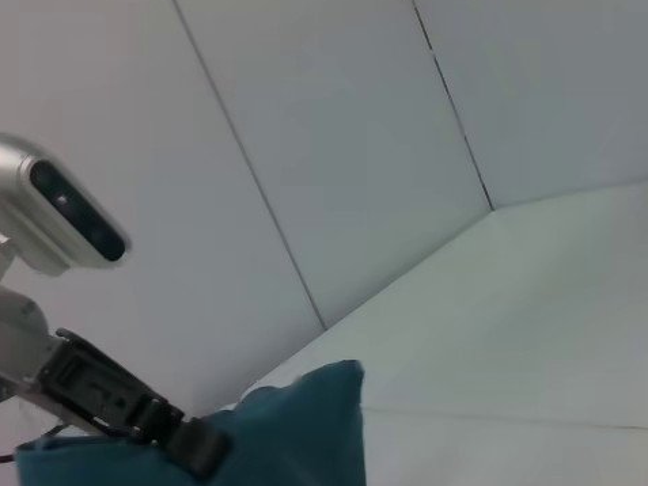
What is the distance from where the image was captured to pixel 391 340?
98.9cm

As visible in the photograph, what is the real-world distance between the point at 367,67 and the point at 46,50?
0.483 m

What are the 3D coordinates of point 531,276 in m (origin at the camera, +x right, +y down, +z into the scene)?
(0.254, 0.041, 0.991)

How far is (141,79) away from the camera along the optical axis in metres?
1.074

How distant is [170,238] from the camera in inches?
42.18

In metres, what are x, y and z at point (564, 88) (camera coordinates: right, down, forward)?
(0.356, -0.228, 1.206)

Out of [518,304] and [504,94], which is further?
[504,94]

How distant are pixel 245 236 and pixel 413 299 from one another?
245mm

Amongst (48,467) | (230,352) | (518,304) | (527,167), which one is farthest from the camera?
(527,167)

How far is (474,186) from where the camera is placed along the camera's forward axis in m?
1.386

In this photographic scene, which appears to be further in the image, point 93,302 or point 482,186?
point 482,186

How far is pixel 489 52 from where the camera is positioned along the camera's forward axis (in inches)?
50.33

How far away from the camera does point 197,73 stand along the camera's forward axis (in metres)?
1.119

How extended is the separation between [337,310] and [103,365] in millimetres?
769

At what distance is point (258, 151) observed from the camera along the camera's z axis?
1.158 meters

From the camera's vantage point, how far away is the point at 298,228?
3.877ft

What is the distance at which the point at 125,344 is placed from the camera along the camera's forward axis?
40.34 inches

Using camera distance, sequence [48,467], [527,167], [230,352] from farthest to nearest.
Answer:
[527,167], [230,352], [48,467]

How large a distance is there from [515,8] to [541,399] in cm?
72.2

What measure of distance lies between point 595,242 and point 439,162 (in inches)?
15.54

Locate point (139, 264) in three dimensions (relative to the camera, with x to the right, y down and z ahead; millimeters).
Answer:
(-230, 26, 1046)

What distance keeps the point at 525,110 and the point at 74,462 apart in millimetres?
1014
